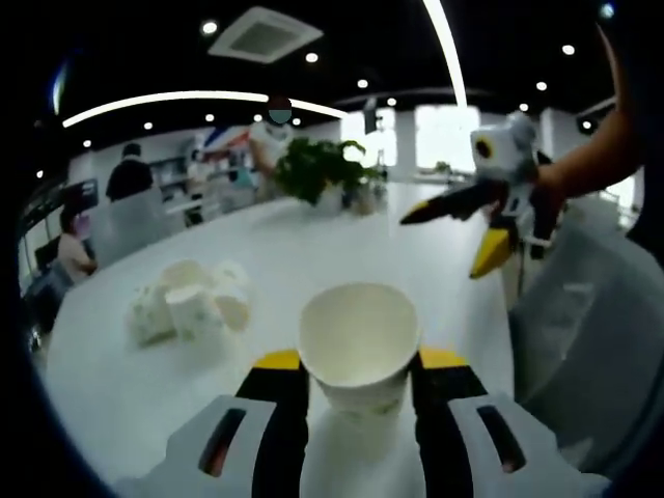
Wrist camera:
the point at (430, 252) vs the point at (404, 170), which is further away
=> point at (404, 170)
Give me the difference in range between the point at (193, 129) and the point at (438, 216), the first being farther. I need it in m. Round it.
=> 3.1
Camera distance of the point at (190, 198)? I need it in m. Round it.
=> 3.5
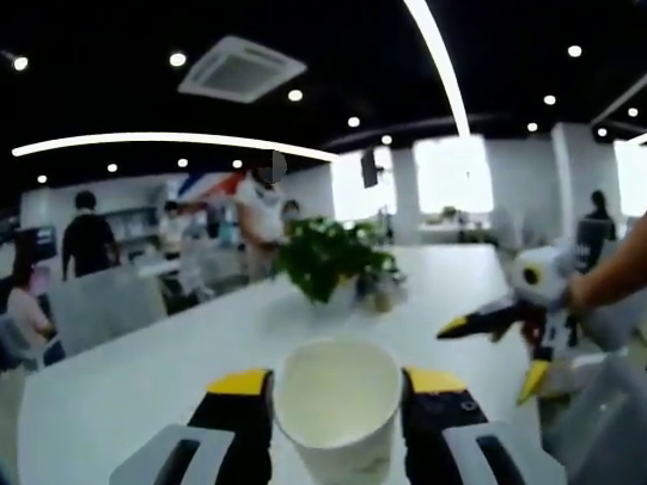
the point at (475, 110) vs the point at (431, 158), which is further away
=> point at (431, 158)
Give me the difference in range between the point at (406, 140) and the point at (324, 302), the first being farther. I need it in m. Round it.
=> 4.4
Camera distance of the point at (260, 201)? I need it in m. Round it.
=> 1.6
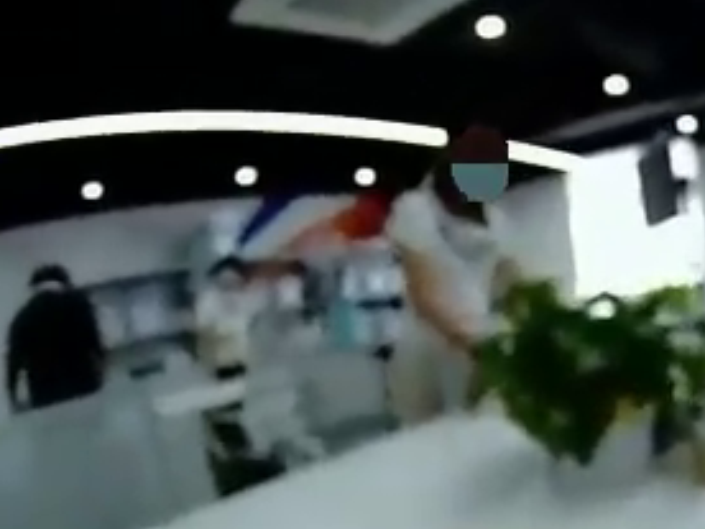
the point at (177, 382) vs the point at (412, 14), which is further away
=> point at (177, 382)
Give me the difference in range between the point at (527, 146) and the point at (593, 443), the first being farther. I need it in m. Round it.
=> 5.0
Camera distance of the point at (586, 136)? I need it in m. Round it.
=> 5.7
